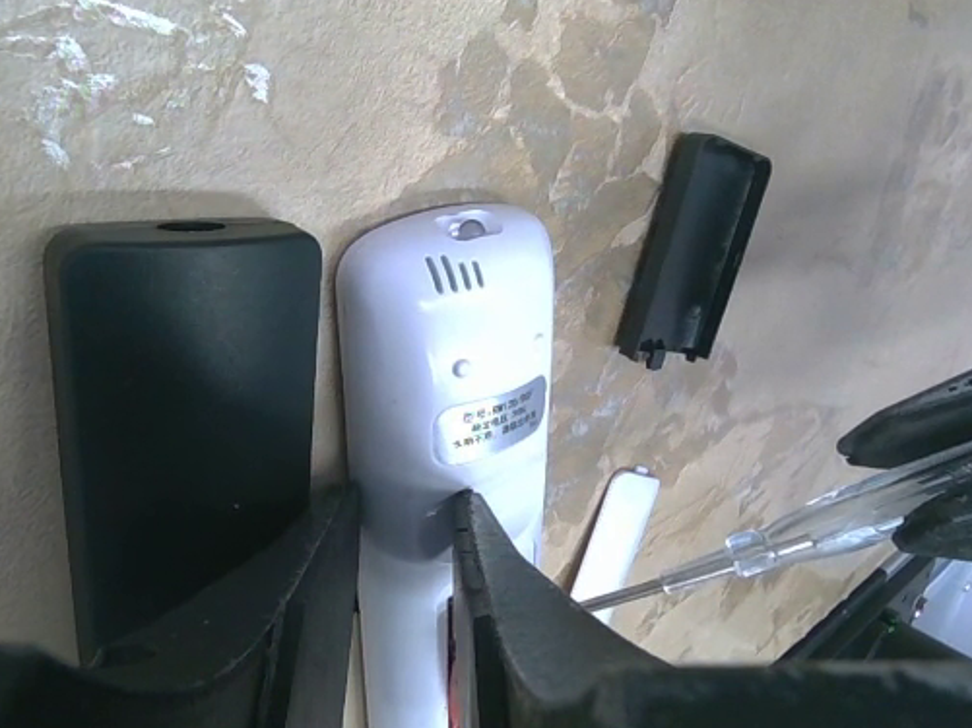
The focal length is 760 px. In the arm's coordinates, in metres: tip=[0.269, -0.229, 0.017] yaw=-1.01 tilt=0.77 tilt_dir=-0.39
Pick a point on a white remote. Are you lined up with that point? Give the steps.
White remote: pixel (443, 397)
Going straight down, the gripper lands at: (403, 507)
Offset right in the picture ≈ 0.003 m
Offset up in the picture ≈ 0.027 m
Picture right, in the arm's axes = (cos(yaw), sin(yaw)) = (cos(-1.01), sin(-1.01)) = (0.532, -0.847)
Picture up, in the arm's axes = (-sin(yaw), cos(yaw)) = (0.847, 0.532)
Move = offset right × picture right + offset up × picture up = 0.003 × (0.532, -0.847) + 0.027 × (0.847, 0.532) = (0.024, 0.012) m
Goal = tip + move = (0.269, -0.229) + (0.024, 0.012) = (0.293, -0.217) m
Distance to move = √(0.024² + 0.012²) = 0.027 m
Lined up (within 0.02 m)? 0.027 ≥ 0.02, so no
